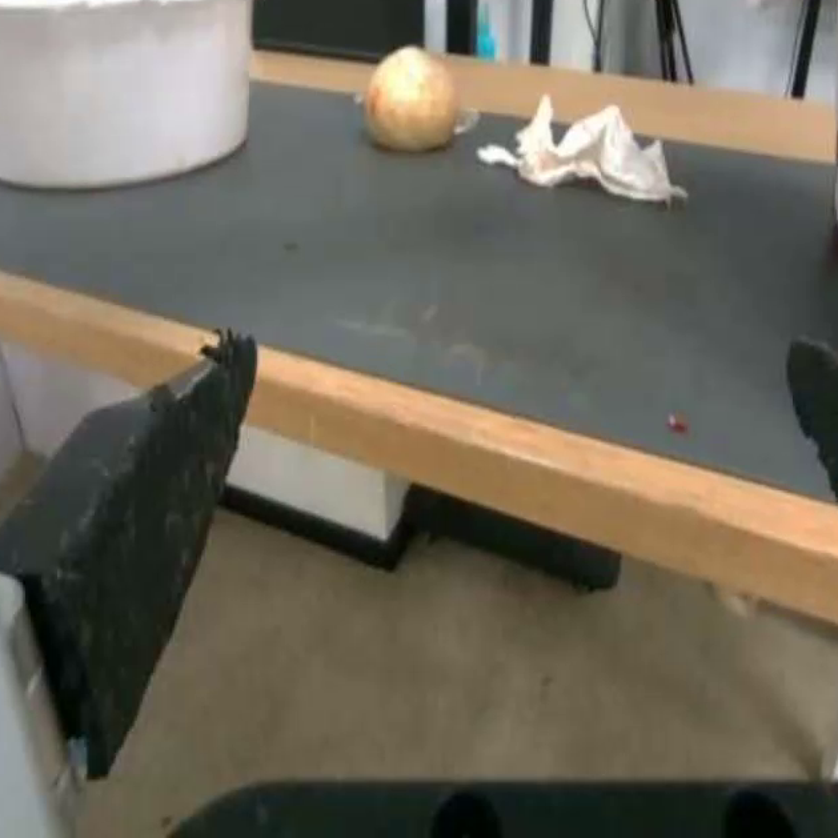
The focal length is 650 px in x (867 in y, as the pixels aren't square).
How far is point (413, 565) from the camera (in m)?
1.254
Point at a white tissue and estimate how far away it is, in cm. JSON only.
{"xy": [600, 149], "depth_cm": 48.1}
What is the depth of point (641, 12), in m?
2.502
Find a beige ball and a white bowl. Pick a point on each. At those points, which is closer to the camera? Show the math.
Beige ball: at (408, 103), depth ≈ 51.0 cm
White bowl: at (88, 76), depth ≈ 40.6 cm
Compare the depths: 40.6 < 51.0
Answer: white bowl
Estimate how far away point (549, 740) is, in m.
1.032
